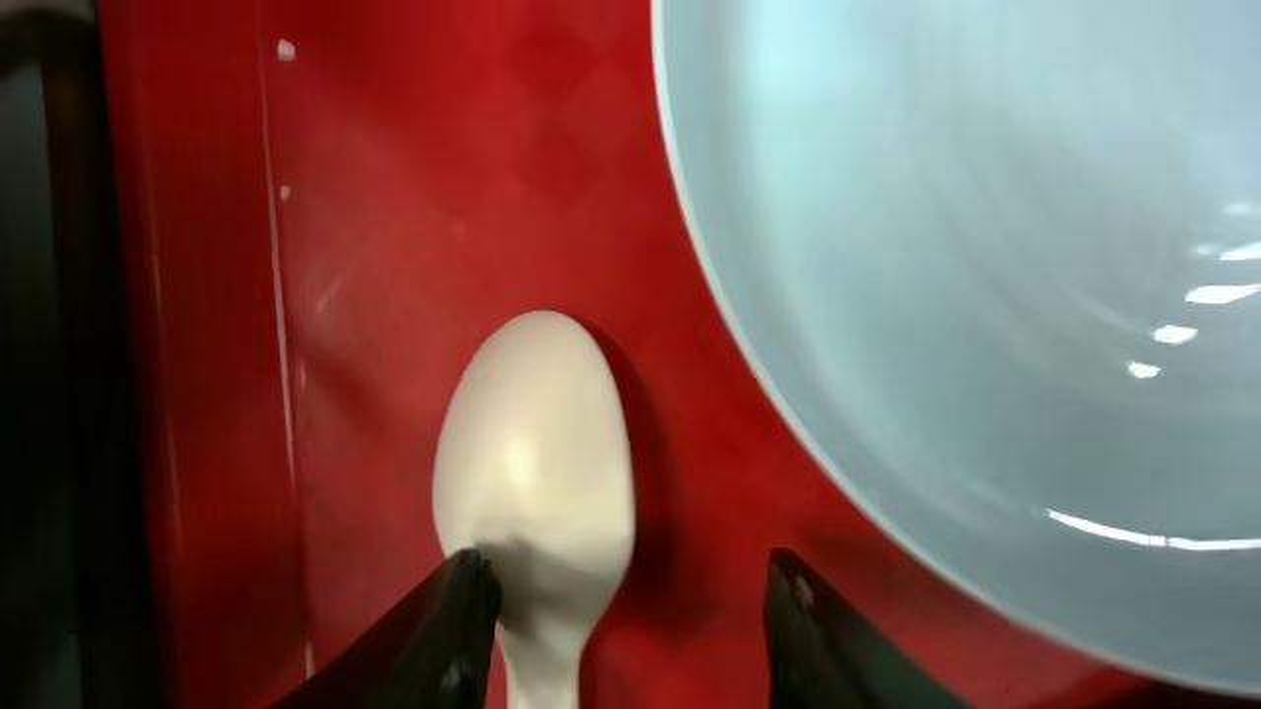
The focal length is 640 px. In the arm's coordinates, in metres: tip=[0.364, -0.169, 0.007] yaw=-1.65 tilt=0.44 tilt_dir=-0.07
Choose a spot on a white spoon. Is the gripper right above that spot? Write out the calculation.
White spoon: at (536, 473)
Spot straight below the gripper: (625, 582)
Gap right in the picture ≈ -0.013 m
Gap up in the picture ≈ 0.017 m
Picture right, in the arm's axes = (cos(yaw), sin(yaw)) = (cos(-1.65), sin(-1.65)) = (-0.079, -0.997)
Picture up, in the arm's axes = (-sin(yaw), cos(yaw)) = (0.997, -0.079)
Move = gap right × picture right + gap up × picture up = -0.013 × (-0.079, -0.997) + 0.017 × (0.997, -0.079) = (0.018, 0.012) m
Target = tip + move = (0.364, -0.169) + (0.018, 0.012) = (0.382, -0.157) m
Distance to move = √(0.018² + 0.012²) = 0.022 m
Lined up (within 0.02 m)? 0.022 ≥ 0.02, so no
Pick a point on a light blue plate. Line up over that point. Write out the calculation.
Light blue plate: at (986, 257)
Spot straight below the gripper: (625, 582)
Gap right in the picture ≈ 0.058 m
Gap up in the picture ≈ 0.050 m
Picture right, in the arm's axes = (cos(yaw), sin(yaw)) = (cos(-1.65), sin(-1.65)) = (-0.079, -0.997)
Picture up, in the arm's axes = (-sin(yaw), cos(yaw)) = (0.997, -0.079)
Move = gap right × picture right + gap up × picture up = 0.058 × (-0.079, -0.997) + 0.050 × (0.997, -0.079) = (0.045, -0.062) m
Target = tip + move = (0.364, -0.169) + (0.045, -0.062) = (0.409, -0.231) m
Distance to move = √(0.045² + (-0.062)²) = 0.077 m
Already lined up (within 0.02 m)? 0.077 ≥ 0.02, so no
